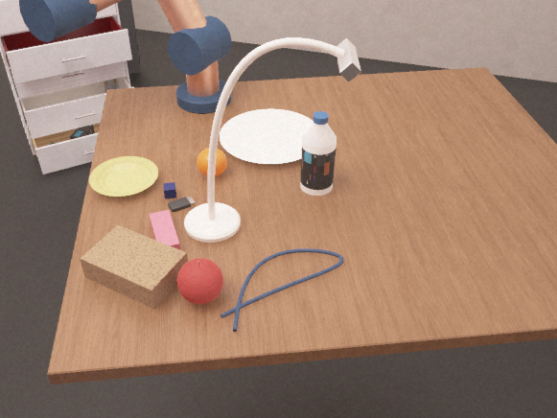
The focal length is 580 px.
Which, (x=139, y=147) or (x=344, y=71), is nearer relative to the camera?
(x=344, y=71)

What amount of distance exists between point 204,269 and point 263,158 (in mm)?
423

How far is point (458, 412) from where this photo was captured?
183.9cm

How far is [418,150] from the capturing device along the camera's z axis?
136.4 cm

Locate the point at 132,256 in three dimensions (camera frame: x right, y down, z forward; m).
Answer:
(-0.255, 0.083, 1.011)

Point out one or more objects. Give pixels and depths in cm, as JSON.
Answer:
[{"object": "bottle", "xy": [317, 156], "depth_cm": 116.5}, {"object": "block", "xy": [164, 228], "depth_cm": 110.9}, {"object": "plug", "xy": [180, 203], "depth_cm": 118.6}, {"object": "plate", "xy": [124, 175], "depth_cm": 126.9}]

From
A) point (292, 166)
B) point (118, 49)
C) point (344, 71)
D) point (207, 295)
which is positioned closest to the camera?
point (344, 71)

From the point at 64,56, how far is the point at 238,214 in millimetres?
1744

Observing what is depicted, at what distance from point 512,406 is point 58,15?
170.0 centimetres

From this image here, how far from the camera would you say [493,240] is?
1128 millimetres

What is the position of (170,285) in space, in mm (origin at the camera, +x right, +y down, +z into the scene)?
(-187, 132, 1003)

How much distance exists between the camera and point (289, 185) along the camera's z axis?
4.115 ft

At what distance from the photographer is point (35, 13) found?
3.949 ft

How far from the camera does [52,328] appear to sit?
2062 mm

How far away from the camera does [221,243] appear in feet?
3.647

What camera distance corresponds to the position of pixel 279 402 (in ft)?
6.081

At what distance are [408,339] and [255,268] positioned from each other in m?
0.290
